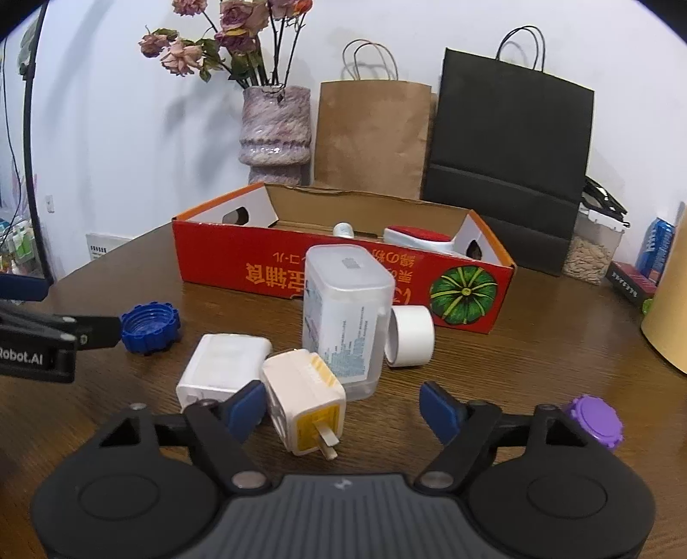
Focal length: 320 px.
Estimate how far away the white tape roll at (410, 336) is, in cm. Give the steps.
Actual span ≈ 4.2 cm
Edges: (410, 305), (410, 366)
Apparent span = 366 − 305 = 61 px
Distance from the camera = focal length × actual span / apparent span = 320 × 4.2 / 61 = 22.0 cm
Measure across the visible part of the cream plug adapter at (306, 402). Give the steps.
Actual span ≈ 5.5 cm
Edges: (289, 350), (322, 447)
Apparent span = √((322 − 289)² + (447 − 350)²) = 102 px
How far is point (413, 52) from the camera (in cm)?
43.2
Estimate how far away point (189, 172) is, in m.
0.684
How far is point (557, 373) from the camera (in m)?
0.237
